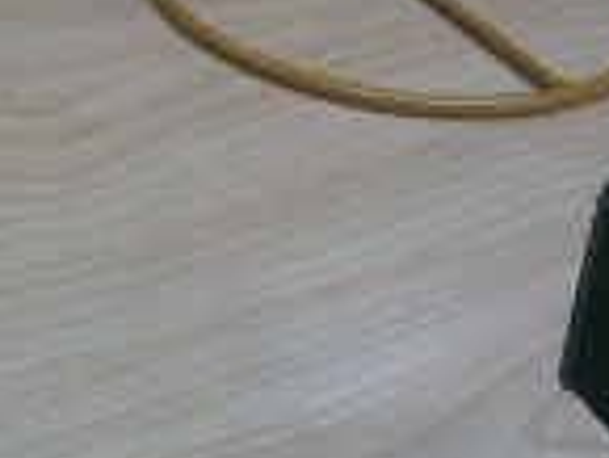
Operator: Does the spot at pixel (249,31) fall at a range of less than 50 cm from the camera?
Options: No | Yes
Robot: Yes
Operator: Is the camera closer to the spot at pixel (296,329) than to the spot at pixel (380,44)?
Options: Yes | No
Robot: Yes
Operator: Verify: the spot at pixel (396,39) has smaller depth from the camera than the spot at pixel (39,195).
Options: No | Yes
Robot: No
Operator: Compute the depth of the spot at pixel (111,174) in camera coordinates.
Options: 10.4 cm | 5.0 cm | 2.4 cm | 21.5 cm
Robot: 21.5 cm
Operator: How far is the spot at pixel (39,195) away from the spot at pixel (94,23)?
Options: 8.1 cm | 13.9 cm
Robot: 8.1 cm
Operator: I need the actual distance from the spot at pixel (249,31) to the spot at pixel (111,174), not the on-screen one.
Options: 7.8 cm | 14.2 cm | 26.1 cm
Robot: 7.8 cm
